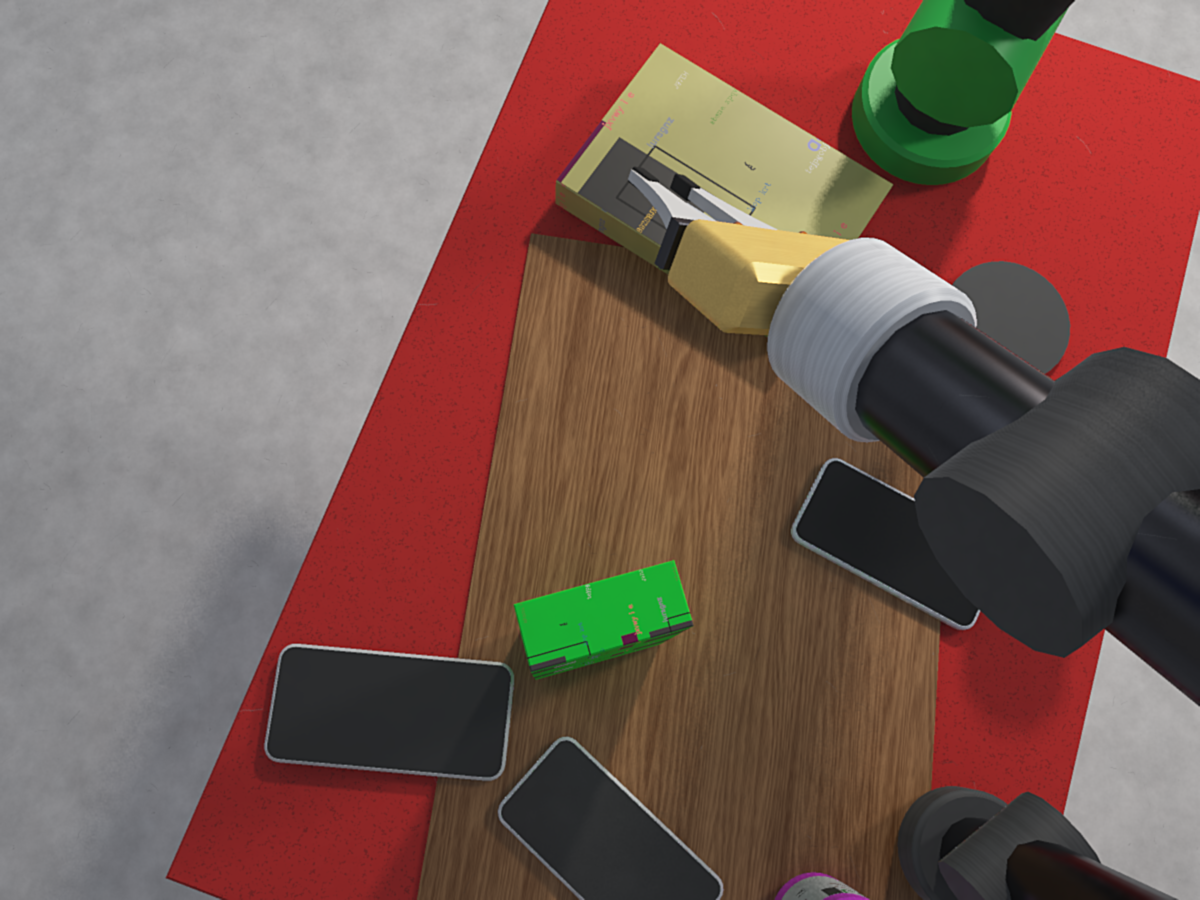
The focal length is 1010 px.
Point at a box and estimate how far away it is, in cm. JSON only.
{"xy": [603, 619], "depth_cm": 53.4}
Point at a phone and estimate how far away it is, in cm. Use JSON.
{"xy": [878, 541], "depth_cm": 71.9}
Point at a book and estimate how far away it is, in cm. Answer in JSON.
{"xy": [716, 156], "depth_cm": 75.7}
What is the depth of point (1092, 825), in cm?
149.8
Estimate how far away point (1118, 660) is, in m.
1.560
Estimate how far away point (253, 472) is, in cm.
156.9
